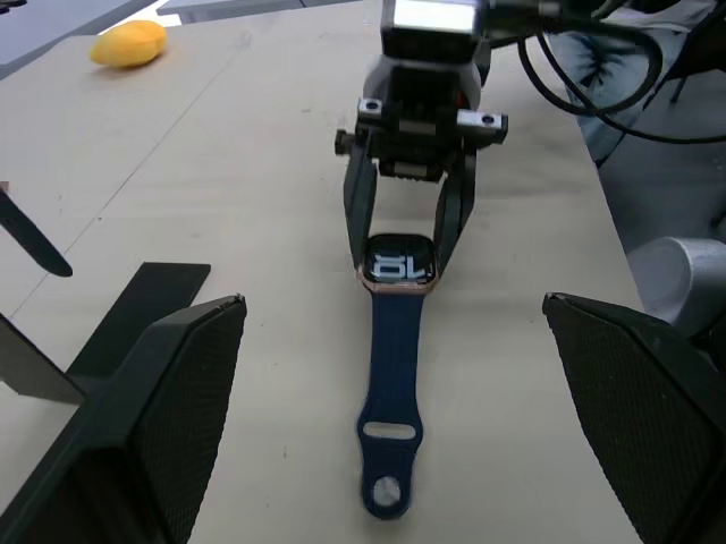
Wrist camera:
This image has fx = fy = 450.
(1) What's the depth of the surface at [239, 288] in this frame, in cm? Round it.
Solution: 32 centimeters.
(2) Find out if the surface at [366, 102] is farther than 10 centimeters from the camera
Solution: Yes.
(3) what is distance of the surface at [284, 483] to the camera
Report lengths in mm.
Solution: 214 millimeters.
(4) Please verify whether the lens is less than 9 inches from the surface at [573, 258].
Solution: No.
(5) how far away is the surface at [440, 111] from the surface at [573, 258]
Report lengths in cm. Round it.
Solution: 14 centimeters.
